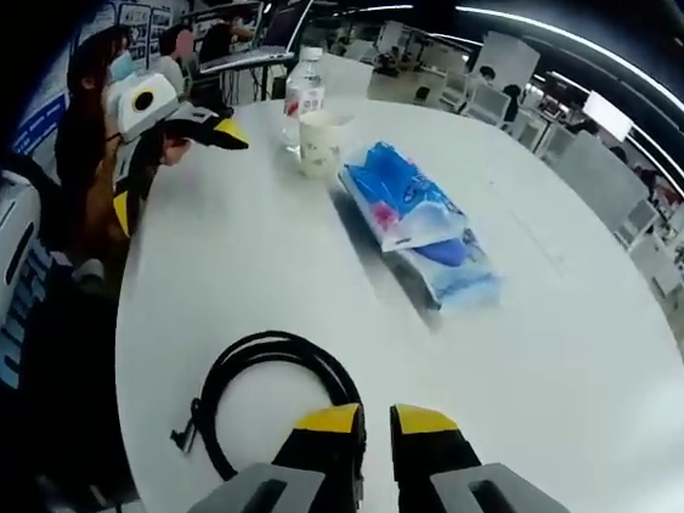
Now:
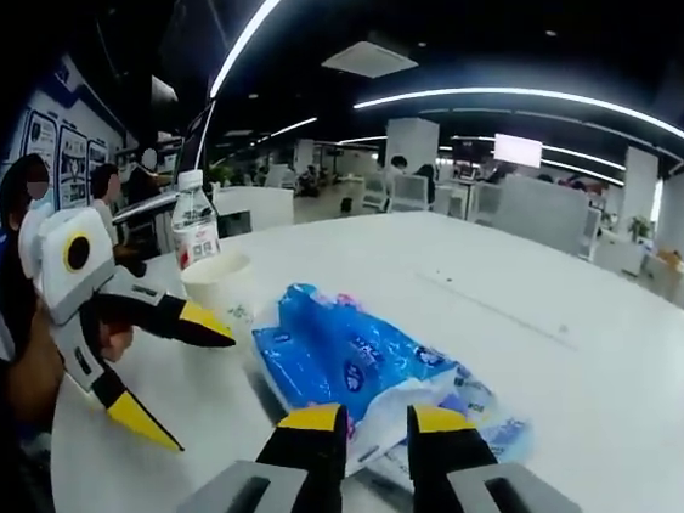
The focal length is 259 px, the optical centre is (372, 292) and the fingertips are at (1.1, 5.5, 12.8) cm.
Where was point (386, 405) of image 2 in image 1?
[423, 212]
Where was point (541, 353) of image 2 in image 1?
[533, 259]
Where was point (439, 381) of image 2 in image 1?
[455, 224]
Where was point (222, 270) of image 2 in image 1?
[333, 121]
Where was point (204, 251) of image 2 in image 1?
[312, 105]
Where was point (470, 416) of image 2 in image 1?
[466, 259]
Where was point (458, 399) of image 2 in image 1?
[462, 248]
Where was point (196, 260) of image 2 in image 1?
[306, 111]
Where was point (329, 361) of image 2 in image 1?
[395, 189]
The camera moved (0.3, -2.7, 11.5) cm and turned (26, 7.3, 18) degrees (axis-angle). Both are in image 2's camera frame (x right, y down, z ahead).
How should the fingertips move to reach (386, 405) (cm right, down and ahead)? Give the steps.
In image 1: (423, 212)
Lens distortion: too large to triangulate
Estimated depth: about 11.6 cm
Right of the camera: about 0.7 cm
Down from the camera: about 5.4 cm
From the fingertips = (right, down, depth) - fingertips = (0.7, 5.4, 11.6) - (1.1, 5.5, 12.8) = (-0.4, -0.1, -1.2) cm
Between the fingers? yes
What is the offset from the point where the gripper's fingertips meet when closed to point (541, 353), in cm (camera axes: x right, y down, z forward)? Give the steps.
In image 1: (533, 259)
Lens distortion: too large to triangulate
Estimated depth: about 24.5 cm
Right of the camera: about 19.3 cm
Down from the camera: about 7.0 cm
From the fingertips = (right, down, depth) - fingertips = (19.3, 7.0, 24.5) - (1.1, 5.5, 12.8) = (18.2, 1.5, 11.7) cm
Between the fingers? no
